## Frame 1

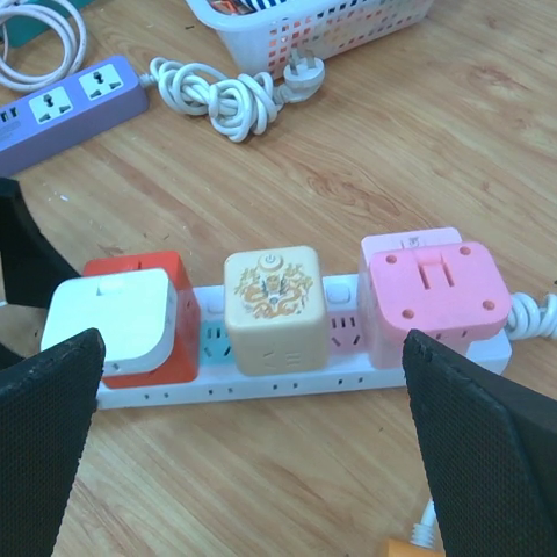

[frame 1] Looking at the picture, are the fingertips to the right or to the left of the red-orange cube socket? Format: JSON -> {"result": "right"}
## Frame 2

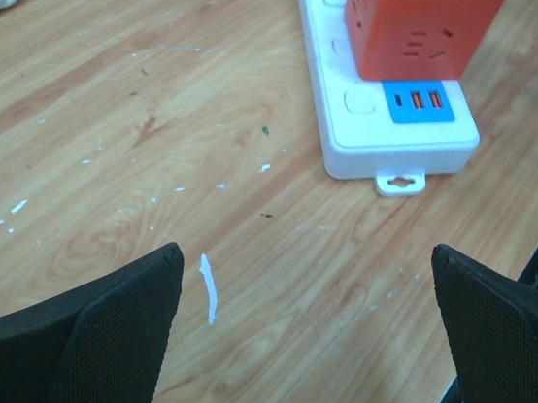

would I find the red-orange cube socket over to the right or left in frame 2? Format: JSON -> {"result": "right"}
